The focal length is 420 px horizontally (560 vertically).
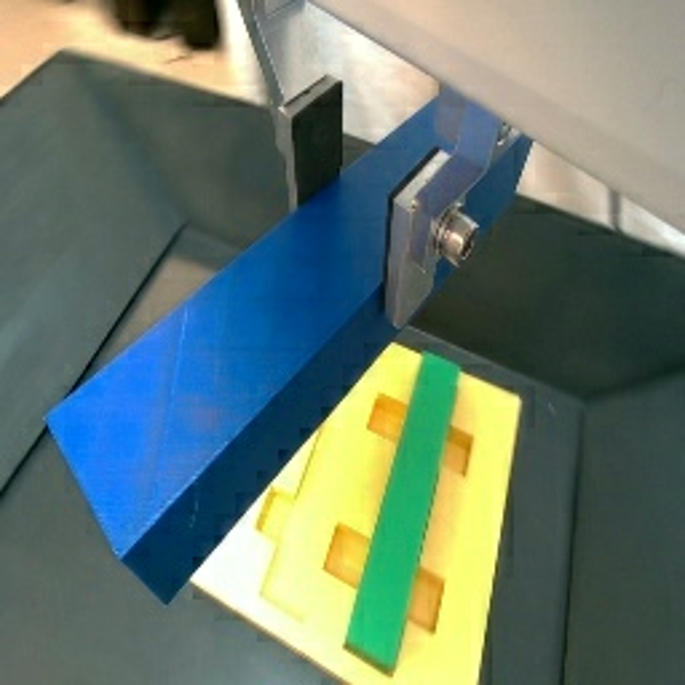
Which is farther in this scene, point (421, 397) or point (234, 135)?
point (234, 135)

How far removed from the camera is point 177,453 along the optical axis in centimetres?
10.7

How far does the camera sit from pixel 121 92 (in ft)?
1.638

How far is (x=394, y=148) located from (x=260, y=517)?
0.267m

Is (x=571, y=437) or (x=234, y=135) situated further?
(x=234, y=135)

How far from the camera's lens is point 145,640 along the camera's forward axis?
36.5 cm

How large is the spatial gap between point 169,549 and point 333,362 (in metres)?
0.062

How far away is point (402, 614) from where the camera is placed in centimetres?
30.1

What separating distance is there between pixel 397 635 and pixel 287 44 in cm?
28.6

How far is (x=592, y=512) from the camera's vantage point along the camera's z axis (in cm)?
39.0

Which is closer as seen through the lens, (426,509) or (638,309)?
(426,509)

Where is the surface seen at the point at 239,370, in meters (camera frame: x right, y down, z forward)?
(-0.028, 0.006, 0.121)

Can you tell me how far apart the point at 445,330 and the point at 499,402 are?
109 millimetres

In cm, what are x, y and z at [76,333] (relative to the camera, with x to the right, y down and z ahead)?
(-29.7, -0.8, 47.6)

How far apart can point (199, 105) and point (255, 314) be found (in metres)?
0.412

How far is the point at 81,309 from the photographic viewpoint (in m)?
0.482

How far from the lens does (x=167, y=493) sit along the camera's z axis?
0.102 metres

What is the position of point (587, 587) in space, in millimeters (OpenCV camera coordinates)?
(222, 162, 363)

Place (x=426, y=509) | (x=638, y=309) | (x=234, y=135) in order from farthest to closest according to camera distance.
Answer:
(x=234, y=135) → (x=638, y=309) → (x=426, y=509)

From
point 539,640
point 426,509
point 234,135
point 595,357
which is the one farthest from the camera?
point 234,135

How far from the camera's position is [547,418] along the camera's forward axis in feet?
1.481

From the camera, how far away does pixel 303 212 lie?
0.159 metres

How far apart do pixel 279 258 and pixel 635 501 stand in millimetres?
383
